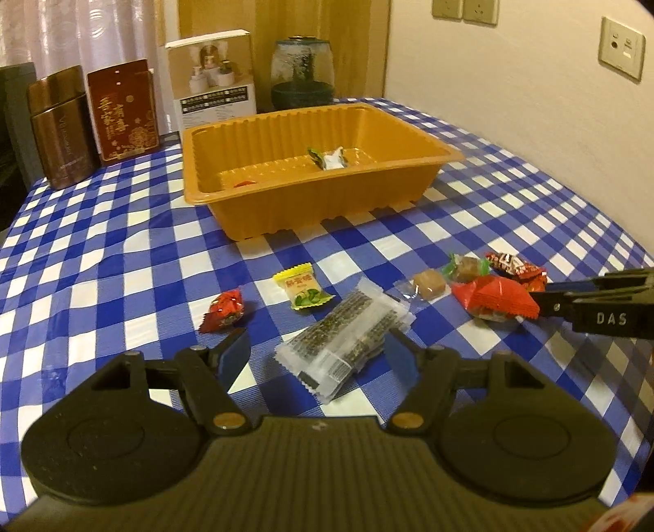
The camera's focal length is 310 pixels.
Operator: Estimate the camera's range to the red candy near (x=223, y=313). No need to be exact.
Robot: approximately 190 mm
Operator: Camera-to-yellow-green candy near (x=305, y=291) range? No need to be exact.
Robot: approximately 218 mm
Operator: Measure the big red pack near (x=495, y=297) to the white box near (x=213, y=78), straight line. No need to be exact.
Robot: approximately 470 mm
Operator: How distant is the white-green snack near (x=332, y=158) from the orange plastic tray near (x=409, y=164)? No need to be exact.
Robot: approximately 121 mm
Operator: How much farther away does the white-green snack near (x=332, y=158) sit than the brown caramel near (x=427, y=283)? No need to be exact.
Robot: approximately 132 mm
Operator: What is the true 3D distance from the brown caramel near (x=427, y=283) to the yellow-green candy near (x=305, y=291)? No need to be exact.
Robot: approximately 93 mm
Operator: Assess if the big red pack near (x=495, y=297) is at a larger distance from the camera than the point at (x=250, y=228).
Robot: no
